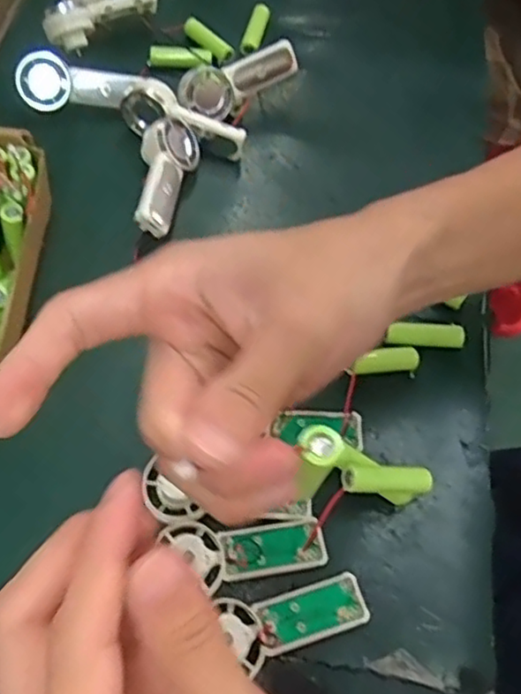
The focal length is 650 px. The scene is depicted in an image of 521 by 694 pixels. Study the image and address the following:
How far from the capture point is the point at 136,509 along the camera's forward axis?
0.181 meters

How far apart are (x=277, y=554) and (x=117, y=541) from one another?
19.1 centimetres

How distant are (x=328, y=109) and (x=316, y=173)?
6.2cm

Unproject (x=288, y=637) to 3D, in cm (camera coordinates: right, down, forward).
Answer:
(1.4, 14.7, 33.5)

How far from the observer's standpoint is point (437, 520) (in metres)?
0.375

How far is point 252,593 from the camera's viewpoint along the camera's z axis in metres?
0.347

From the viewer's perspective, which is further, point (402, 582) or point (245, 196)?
point (245, 196)

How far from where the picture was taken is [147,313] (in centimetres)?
20.9

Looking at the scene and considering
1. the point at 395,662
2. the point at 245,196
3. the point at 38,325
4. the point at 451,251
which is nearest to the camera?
the point at 38,325

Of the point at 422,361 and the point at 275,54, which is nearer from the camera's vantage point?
the point at 422,361

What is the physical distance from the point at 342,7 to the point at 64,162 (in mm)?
342

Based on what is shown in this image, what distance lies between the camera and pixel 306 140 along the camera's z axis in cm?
49.3

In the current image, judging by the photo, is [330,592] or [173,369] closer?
[173,369]

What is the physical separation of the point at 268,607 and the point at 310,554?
3.4 centimetres

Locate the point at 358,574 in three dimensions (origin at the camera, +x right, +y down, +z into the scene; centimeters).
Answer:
(5.2, 12.2, 35.7)

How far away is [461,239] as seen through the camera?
0.845 ft

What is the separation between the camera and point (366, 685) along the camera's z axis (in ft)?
1.095

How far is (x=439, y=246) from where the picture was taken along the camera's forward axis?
0.830 ft

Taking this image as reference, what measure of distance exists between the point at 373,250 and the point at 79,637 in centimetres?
15.5

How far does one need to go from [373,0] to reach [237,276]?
48.3cm

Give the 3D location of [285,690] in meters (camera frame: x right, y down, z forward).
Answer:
(0.012, 0.171, 0.332)

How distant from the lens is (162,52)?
19.83 inches

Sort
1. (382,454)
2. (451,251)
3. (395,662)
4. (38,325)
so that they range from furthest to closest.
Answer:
1. (382,454)
2. (395,662)
3. (451,251)
4. (38,325)
